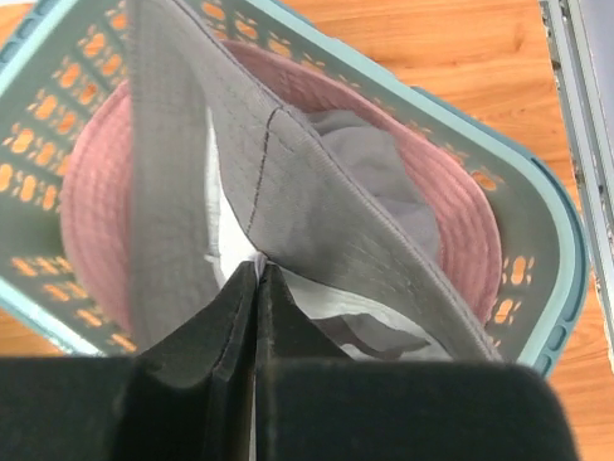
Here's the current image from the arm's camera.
Identify whichever of point (76,217) and point (501,59) lies farther from the camera.
=> point (501,59)
how far away is point (305,431) from the camera in this shot
Measure in centimetres.
=> 3.1 cm
Nearer to camera: point (493,384), or point (595,457)?
=> point (493,384)
